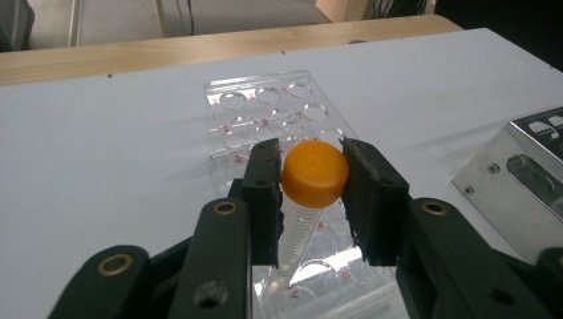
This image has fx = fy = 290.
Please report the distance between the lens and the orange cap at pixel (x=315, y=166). 81 millimetres
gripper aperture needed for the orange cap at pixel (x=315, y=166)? 18 millimetres
